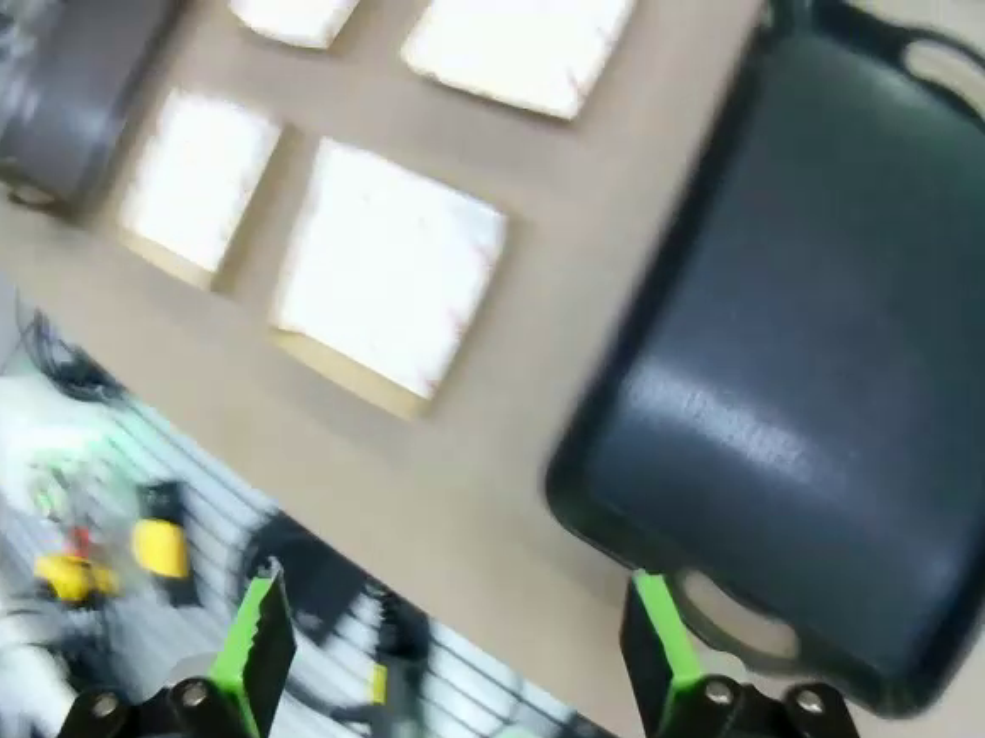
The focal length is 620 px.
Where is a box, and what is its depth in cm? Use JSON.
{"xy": [391, 262], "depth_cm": 40.8}
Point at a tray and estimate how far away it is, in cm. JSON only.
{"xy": [799, 340], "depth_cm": 31.3}
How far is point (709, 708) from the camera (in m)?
0.084
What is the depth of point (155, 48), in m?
0.485
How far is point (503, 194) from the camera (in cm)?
38.0
